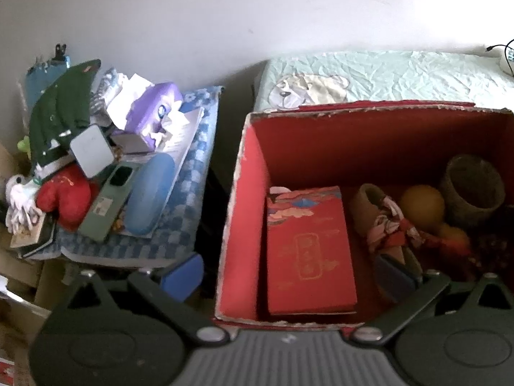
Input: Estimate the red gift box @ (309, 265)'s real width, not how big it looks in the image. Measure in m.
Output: The red gift box @ (309, 265): about 0.082 meters.
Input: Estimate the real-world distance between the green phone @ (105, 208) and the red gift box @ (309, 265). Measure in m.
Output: Roughly 0.377 meters.
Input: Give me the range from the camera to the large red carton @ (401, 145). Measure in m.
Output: It's about 0.279 meters away.
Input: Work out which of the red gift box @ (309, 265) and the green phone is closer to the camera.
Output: I'd say the red gift box.
